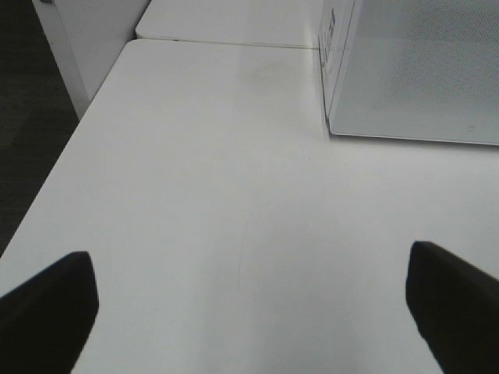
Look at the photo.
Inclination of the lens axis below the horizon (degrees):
50
